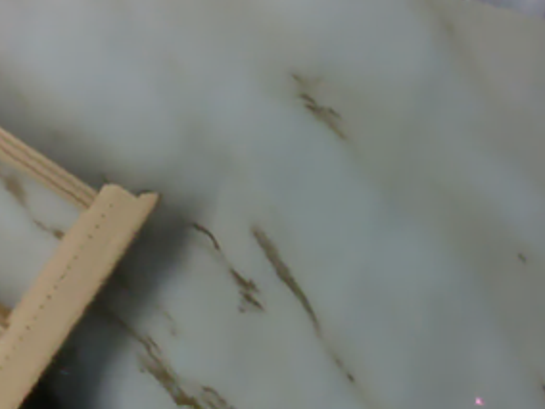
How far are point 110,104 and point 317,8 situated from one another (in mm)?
89

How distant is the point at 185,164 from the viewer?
0.338 meters

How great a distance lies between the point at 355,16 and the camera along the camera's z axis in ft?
1.102

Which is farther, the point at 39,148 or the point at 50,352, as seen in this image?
the point at 39,148

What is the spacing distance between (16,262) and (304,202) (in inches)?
4.58

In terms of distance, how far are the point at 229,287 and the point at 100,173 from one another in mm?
68

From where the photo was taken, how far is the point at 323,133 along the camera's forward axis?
0.338m

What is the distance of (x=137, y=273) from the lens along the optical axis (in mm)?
340

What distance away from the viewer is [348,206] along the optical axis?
339 millimetres

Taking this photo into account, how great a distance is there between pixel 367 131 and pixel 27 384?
0.160 meters

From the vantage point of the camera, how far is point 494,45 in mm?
336

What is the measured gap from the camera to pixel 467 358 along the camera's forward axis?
0.341 metres

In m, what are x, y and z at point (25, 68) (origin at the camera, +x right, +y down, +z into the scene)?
(-0.097, -0.054, 0.338)

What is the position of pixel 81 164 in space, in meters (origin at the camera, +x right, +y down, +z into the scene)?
(-0.076, -0.016, 0.339)

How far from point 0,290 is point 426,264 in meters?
0.168

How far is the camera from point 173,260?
0.340 metres

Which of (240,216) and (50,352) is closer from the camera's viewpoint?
(50,352)

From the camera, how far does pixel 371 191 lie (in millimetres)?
338

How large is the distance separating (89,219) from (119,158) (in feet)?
0.098

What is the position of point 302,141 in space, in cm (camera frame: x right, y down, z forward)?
(1.2, -2.5, 33.8)

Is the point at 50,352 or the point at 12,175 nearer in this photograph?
the point at 50,352
